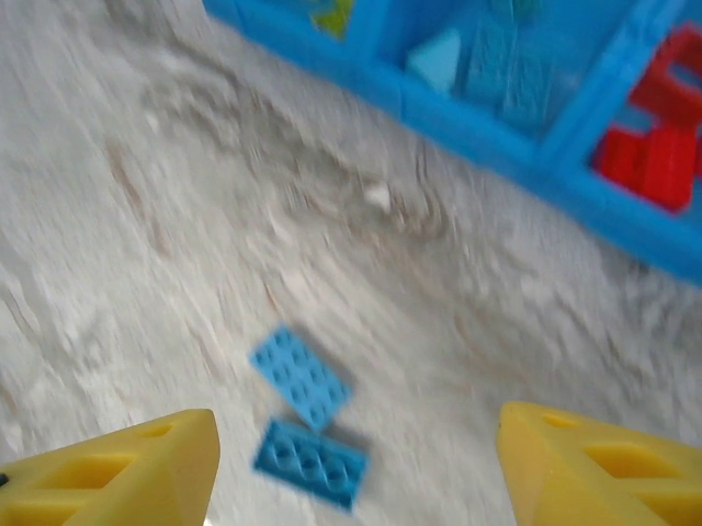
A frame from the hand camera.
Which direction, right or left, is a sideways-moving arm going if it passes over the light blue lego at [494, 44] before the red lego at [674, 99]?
Right.
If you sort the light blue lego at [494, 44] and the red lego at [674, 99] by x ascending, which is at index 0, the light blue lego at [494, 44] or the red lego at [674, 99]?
The light blue lego.
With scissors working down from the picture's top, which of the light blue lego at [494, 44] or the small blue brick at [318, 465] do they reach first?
The light blue lego.
